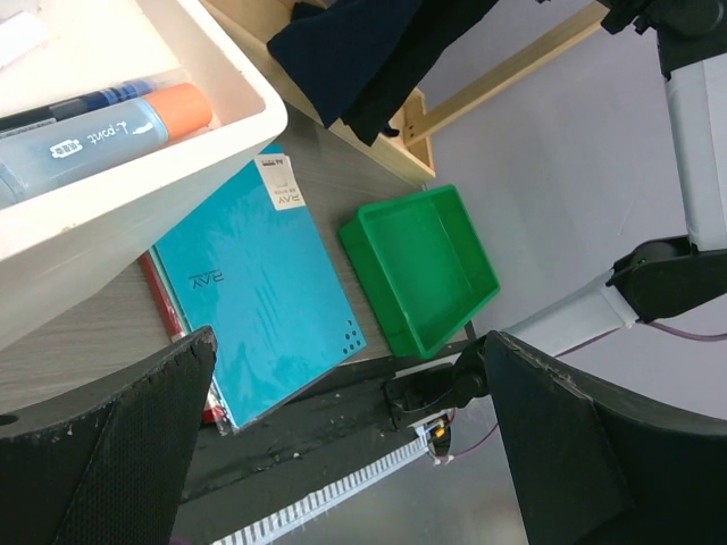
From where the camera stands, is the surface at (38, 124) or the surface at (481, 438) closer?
the surface at (38, 124)
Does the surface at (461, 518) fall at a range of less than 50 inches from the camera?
yes
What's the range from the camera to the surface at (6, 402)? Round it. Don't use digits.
thirteen inches
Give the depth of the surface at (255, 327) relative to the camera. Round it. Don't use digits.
nineteen inches
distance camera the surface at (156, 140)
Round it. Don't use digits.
eight inches
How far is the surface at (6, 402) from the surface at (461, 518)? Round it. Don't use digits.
twenty-four inches
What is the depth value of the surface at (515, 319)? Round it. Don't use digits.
thirty-seven inches
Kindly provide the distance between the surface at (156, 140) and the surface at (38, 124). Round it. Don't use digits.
two inches
